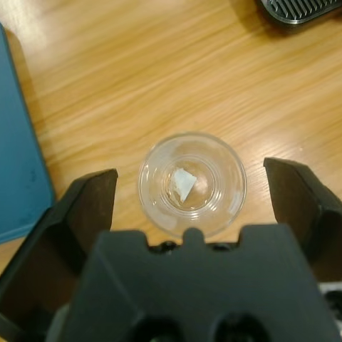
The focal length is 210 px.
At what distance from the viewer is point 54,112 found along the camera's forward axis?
0.23m

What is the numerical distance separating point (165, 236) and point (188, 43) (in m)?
0.20

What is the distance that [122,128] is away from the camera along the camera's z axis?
223 millimetres

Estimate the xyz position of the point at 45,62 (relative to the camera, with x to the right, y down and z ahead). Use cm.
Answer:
(-12.6, -11.0, 23.1)

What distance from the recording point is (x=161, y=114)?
0.730 ft

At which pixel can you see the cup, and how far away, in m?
(192, 184), 0.207 m

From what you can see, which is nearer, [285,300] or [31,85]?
[285,300]

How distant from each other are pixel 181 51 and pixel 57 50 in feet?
0.41

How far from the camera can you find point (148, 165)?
8.57 inches

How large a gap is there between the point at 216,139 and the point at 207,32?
0.11 meters

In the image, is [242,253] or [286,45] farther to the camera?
[286,45]

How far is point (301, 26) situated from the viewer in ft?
0.66

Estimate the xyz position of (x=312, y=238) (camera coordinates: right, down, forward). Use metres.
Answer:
(0.054, 0.026, 0.075)

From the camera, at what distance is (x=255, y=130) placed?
0.713 ft

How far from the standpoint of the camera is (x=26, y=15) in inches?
9.24

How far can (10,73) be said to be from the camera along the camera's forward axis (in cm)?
22.9

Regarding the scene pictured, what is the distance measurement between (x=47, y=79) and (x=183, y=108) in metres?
0.14

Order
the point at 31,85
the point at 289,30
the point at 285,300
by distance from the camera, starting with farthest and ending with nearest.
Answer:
the point at 31,85 → the point at 289,30 → the point at 285,300
